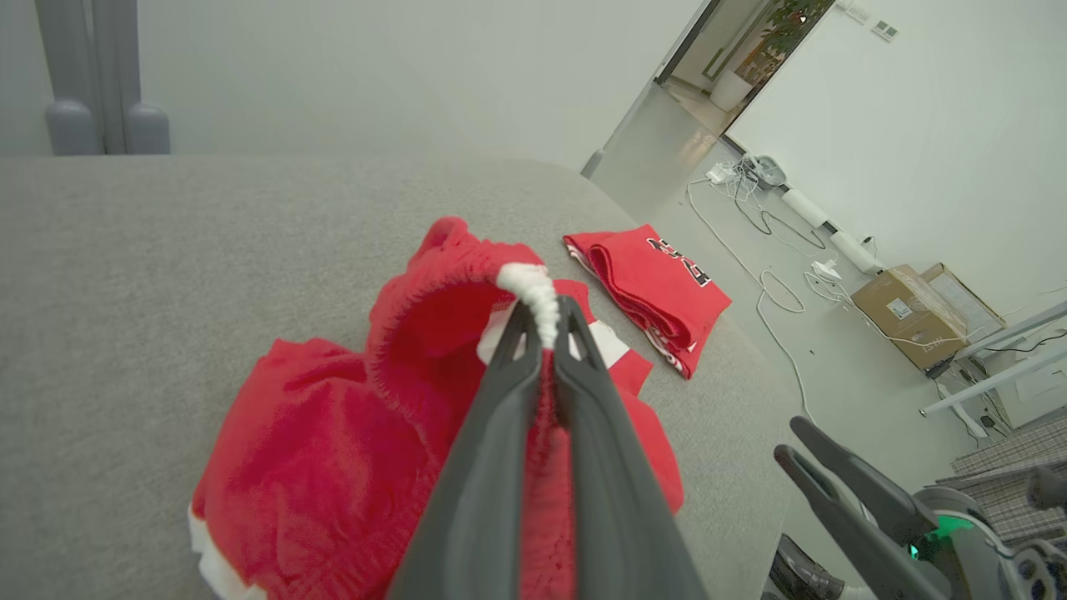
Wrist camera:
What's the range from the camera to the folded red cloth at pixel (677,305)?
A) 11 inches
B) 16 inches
B

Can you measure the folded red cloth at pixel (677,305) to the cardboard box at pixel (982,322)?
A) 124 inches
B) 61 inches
A

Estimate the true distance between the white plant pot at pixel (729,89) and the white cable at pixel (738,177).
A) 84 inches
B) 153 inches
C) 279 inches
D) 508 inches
A

